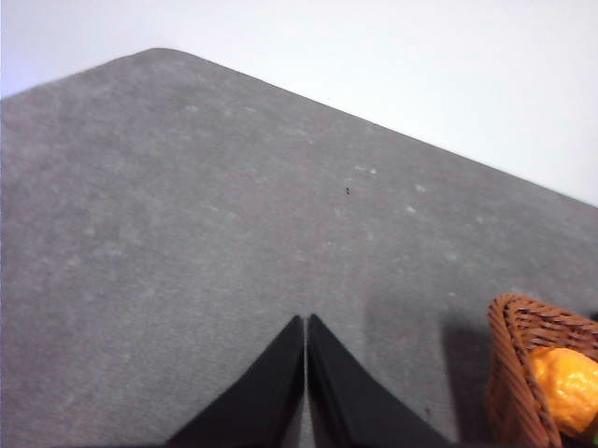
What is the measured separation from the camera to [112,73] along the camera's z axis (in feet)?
1.77

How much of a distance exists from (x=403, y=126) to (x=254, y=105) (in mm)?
272

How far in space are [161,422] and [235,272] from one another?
12.4cm

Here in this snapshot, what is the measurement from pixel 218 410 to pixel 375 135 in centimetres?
64.0

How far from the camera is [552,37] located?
0.64 metres

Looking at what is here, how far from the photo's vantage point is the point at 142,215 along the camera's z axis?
13.11 inches

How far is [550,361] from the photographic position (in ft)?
0.84

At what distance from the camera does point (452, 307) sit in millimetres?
370

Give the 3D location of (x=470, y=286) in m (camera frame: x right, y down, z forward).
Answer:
(0.152, 0.060, 0.407)

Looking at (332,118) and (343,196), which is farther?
(332,118)

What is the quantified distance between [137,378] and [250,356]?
0.07 m

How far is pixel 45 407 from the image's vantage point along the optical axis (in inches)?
7.78

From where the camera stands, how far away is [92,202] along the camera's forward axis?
32.6 cm

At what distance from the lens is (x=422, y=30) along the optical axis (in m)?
0.66

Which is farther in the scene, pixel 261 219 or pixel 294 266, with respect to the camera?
pixel 261 219

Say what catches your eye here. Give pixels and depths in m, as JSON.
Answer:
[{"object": "basket", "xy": [523, 374], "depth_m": 0.225}]

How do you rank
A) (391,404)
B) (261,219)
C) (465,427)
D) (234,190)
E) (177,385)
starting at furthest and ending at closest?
(234,190) → (261,219) → (465,427) → (177,385) → (391,404)

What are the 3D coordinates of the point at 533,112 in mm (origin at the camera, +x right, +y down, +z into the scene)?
(365, -182, 700)
